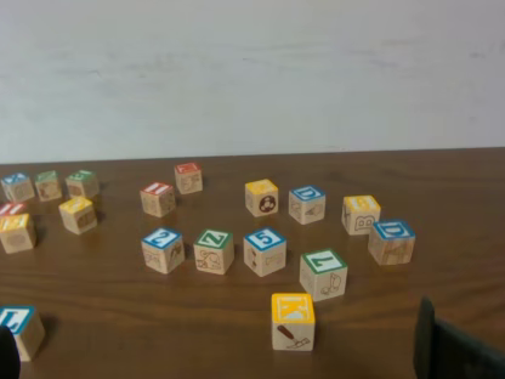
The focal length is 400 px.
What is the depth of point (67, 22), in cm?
53.9
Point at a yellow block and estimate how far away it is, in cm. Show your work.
Pixel: (293, 304)
Opposite edges: (272, 307), (312, 307)
Size in the image = 312 - 272 = 40 px
Physical size ≈ 2.9 cm
Distance = focal length · physical size / size in the image = 400 · 2.9 / 40 = 29.0 cm
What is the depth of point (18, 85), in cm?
59.1
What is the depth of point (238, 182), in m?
0.54
